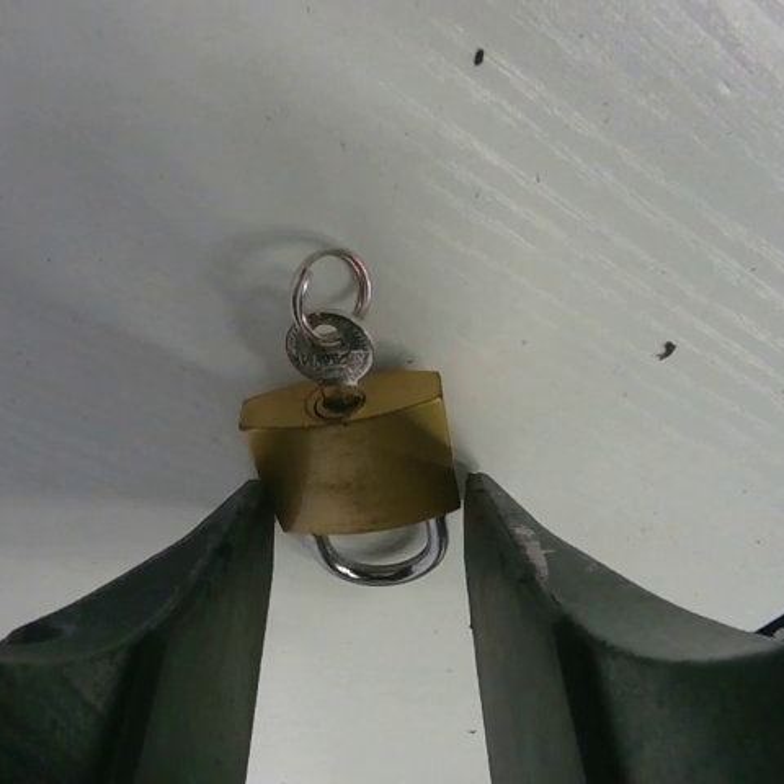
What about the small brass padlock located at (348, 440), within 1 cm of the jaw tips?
no
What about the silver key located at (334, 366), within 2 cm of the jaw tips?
no
